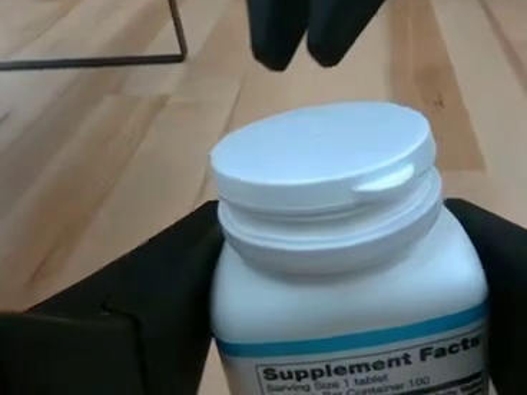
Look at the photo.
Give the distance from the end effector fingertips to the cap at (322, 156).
The distance separating the cap at (322, 156) from the fingertips is 1.5 in.

